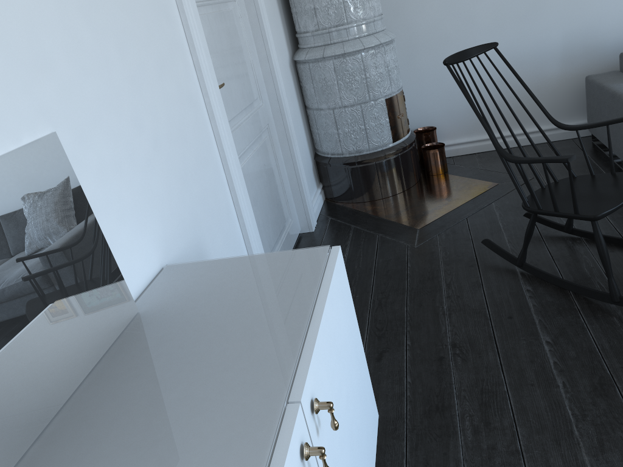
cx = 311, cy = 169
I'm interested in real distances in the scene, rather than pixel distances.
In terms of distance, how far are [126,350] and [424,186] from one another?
25.4 feet

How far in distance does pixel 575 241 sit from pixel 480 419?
126cm

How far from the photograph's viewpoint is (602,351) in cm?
191

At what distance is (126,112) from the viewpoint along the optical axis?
158 centimetres

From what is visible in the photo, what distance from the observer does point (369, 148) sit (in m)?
3.60

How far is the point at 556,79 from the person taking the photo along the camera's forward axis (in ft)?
12.7

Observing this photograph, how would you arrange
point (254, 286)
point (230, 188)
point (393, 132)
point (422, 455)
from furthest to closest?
point (254, 286) > point (393, 132) > point (230, 188) > point (422, 455)

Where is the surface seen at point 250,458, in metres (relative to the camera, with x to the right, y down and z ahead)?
(-0.97, 4.58, 8.49)

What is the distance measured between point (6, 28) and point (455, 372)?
1789 millimetres

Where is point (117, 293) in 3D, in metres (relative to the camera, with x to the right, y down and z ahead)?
(-0.48, 0.31, 1.33)

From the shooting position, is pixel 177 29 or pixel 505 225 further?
pixel 505 225

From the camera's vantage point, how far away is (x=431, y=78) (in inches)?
159

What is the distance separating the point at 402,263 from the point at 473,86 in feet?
5.87

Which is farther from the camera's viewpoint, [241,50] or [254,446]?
[254,446]

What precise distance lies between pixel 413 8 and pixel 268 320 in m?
7.51

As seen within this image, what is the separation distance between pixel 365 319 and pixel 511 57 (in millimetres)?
2419

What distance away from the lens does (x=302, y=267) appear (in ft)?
34.9

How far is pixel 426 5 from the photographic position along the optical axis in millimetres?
3862

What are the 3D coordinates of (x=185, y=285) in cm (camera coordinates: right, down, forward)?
(-245, 226, 1044)

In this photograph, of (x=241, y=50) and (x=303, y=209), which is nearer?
(x=241, y=50)

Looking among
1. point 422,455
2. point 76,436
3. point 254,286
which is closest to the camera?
point 422,455

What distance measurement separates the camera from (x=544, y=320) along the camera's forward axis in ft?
7.03

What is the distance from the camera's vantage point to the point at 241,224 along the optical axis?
2.30 m
